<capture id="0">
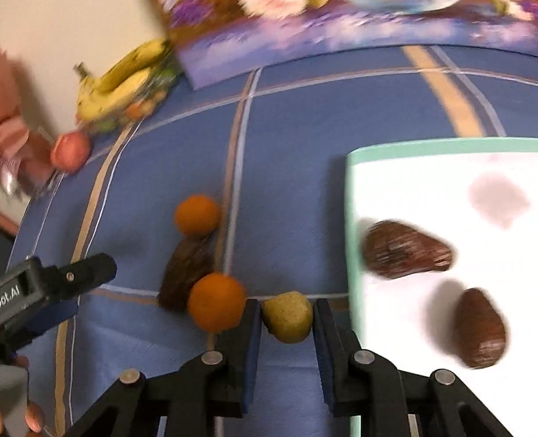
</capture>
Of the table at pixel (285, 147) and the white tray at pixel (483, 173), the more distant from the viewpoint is the table.
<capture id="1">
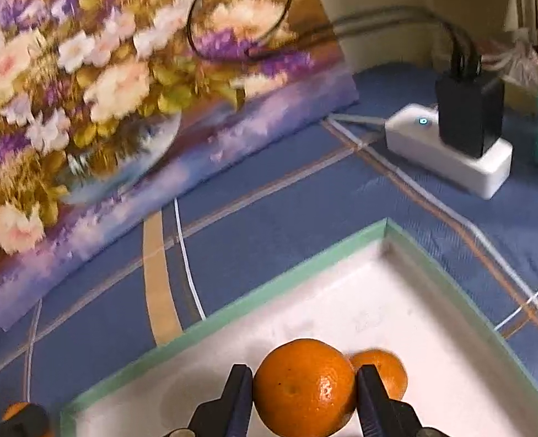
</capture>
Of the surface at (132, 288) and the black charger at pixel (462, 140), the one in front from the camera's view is the black charger at pixel (462, 140).
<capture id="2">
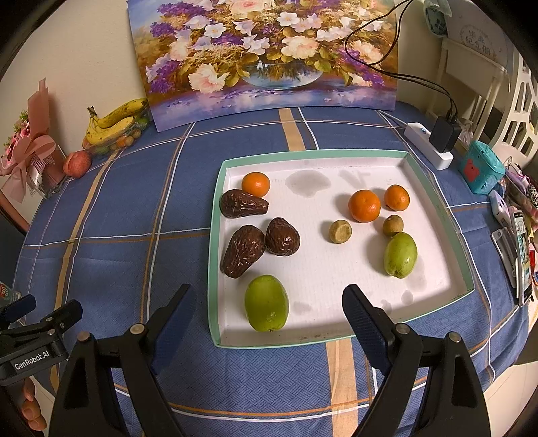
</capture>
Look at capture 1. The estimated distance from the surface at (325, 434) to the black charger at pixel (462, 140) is 23.3 centimeters.
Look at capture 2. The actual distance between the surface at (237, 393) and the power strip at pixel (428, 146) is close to 48.5 centimeters.
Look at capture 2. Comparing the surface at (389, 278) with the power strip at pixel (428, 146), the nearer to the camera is the surface at (389, 278).
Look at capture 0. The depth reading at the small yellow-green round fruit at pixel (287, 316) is 11.3 centimeters.
